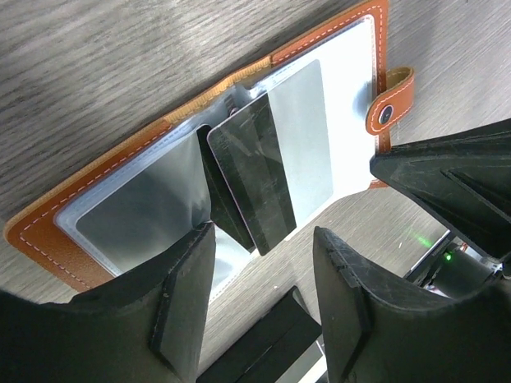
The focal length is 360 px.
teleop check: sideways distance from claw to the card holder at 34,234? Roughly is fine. Left 7cm
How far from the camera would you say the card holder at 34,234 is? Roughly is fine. ~10cm
